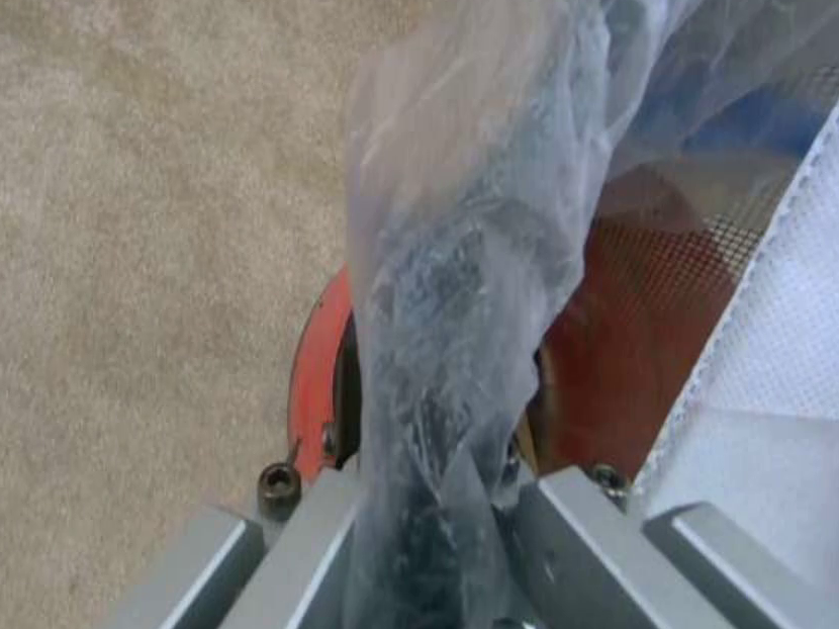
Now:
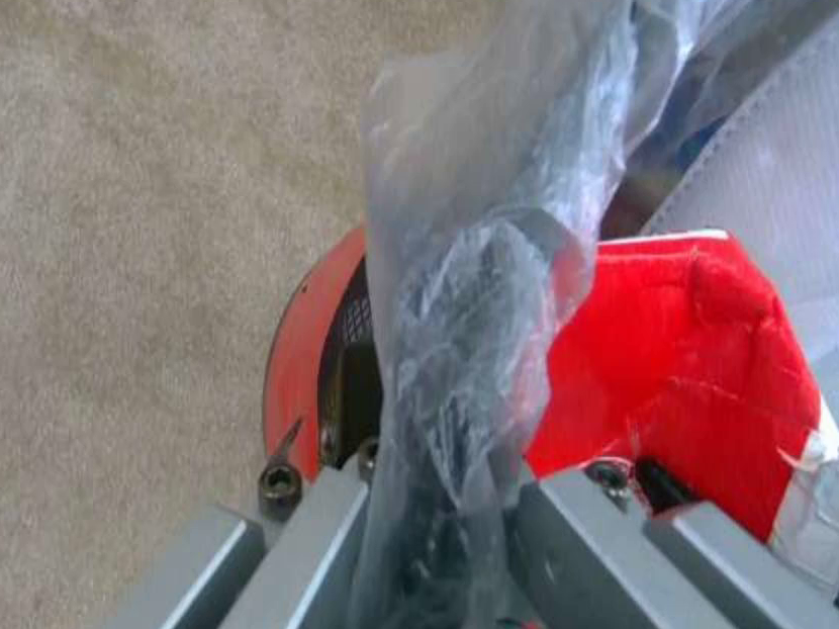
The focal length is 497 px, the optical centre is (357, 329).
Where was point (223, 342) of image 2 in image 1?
[242, 338]
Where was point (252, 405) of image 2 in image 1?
[270, 398]
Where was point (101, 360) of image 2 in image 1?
[127, 358]
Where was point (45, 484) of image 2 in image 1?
[77, 476]
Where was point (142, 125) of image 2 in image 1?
[160, 134]
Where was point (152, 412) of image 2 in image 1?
[175, 406]
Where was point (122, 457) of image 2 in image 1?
[148, 450]
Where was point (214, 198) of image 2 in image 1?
[230, 201]
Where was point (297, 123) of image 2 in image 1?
[308, 127]
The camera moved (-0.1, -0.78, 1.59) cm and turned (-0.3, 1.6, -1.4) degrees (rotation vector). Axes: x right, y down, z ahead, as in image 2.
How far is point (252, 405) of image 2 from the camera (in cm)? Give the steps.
Same point in image 1: (270, 398)
Lens distortion: small, but non-square pixels can throw off triangulation
Depth ≈ 45.4 cm
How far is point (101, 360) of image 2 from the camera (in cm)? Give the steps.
Same point in image 1: (127, 358)
Lens distortion: small
Without the rotation = (127, 358) rotated by (0.3, -1.6, 1.4) degrees = (109, 350)
Disparity in y = 350 - 360 = -10 px
Pixels from centre = 350 - 329 = 21 px
Depth = (focal length × move down - pixels from centre × move ahead) / disparity = (497 × (-0.78) - 21 × 1.59) / (-10) = (-387.66 - 33.39) / (-10) = -421.05 / (-10) = 42.1 cm
